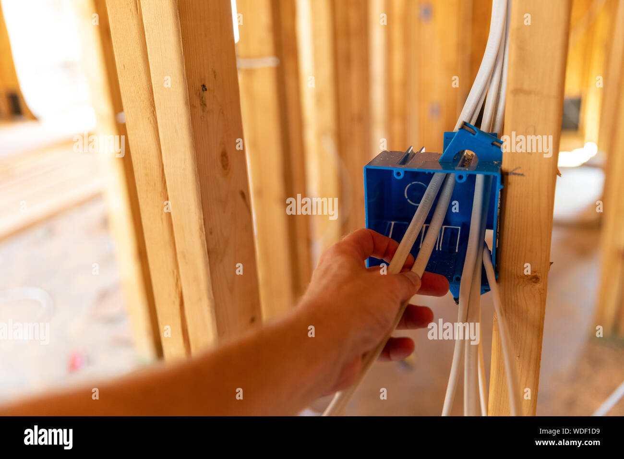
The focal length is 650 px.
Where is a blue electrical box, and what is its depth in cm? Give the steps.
Pixel: (411, 184)
Edges: (367, 261), (501, 144)
Apparent span = sqrt((501 - 367)**2 + (261 - 144)**2) = 178 px
True span ~ 13.3 cm
Distance from the camera = focal length * true span / apparent span = 650 * 13.3 / 178 = 48.6 cm
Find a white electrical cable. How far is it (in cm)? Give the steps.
Pixel: (474, 318)
Edges: (469, 415), (484, 177)
Apparent span = sqrt((484 - 469)**2 + (415 - 177)**2) = 238 px
True span ~ 16.4 cm
Distance from the camera = focal length * true span / apparent span = 650 * 16.4 / 238 = 44.8 cm
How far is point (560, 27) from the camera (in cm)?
41.7
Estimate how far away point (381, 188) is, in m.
0.502
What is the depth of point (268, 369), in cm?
40.9
